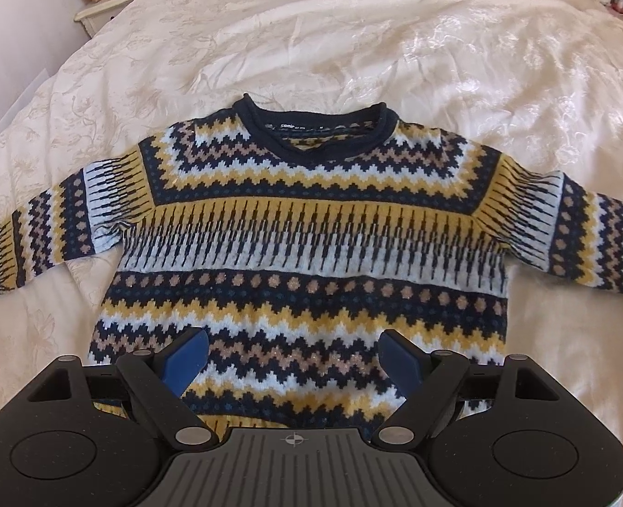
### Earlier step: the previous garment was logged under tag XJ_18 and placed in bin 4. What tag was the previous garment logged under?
The previous garment was logged under tag XJ_18.

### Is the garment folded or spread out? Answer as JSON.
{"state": "spread out"}

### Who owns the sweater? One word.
Unknown

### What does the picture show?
A patterned sweater in navy, mustard and white lies on a cream bedspread, with a black gripper in the foreground.

### What is the depth value of the patterned knit sweater at pixel (297, 234)?
About 338 mm

